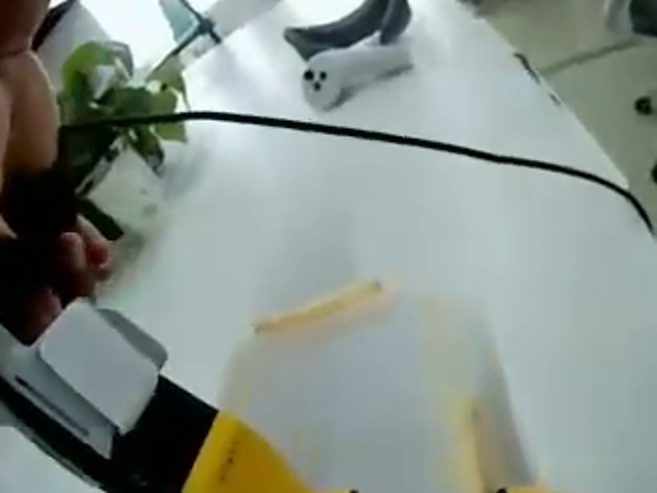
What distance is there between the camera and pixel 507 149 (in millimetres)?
275

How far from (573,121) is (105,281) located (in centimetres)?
63.9

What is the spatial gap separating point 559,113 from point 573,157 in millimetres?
53

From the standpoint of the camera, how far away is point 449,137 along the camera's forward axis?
31.9 centimetres

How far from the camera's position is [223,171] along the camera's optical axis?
0.545 metres

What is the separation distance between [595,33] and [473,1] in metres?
1.004

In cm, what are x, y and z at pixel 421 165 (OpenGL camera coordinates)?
(6.9, 6.3, -31.6)

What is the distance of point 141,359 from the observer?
8.9cm

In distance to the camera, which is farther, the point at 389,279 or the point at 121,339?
the point at 389,279

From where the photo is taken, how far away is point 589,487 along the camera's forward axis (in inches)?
5.02

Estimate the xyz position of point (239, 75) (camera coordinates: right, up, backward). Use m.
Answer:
(-0.210, 0.380, -0.883)

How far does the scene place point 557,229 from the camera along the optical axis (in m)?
0.213

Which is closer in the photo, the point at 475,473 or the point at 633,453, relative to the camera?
the point at 633,453

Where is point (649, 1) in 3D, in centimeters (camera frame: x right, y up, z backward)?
(73.2, 65.2, -69.5)

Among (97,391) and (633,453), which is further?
(633,453)

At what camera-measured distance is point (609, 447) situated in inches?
5.21

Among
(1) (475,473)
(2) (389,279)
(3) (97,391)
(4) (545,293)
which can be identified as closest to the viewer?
(3) (97,391)

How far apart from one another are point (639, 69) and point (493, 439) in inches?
67.84

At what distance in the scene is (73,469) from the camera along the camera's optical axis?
130 mm

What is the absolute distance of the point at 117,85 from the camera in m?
0.546

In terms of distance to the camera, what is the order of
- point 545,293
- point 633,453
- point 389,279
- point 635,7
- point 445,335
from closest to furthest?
point 633,453 → point 545,293 → point 445,335 → point 389,279 → point 635,7

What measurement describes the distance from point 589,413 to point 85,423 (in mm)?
185

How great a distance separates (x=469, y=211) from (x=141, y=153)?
1.767 feet
